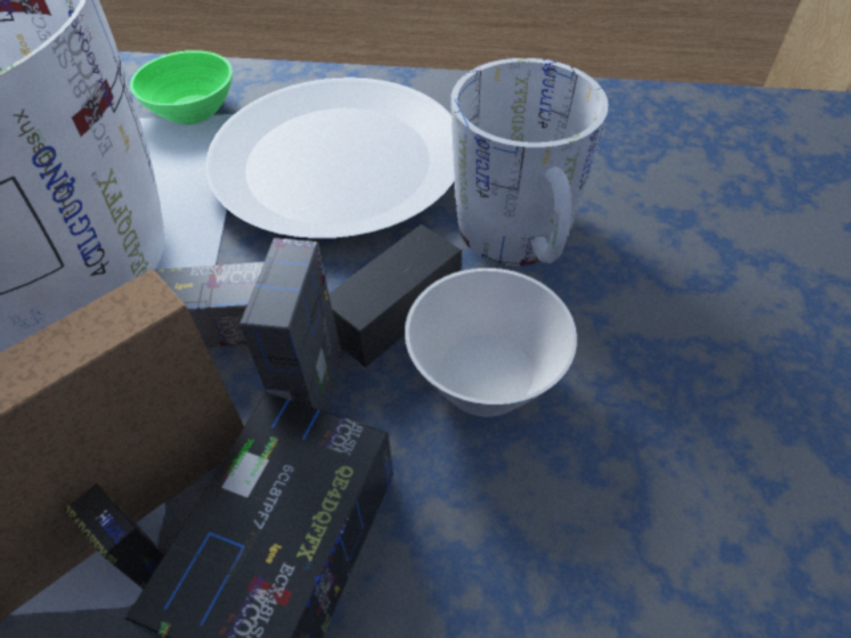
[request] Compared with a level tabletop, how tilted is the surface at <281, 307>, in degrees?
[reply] 0 deg
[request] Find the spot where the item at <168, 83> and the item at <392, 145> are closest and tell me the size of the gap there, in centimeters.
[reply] 2 cm
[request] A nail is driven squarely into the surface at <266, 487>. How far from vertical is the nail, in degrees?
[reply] 0 deg
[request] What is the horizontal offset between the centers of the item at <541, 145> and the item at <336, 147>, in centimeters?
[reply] 16 cm
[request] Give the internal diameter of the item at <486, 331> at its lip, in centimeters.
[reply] 9 cm
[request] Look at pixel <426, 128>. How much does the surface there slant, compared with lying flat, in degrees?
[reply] 24 deg
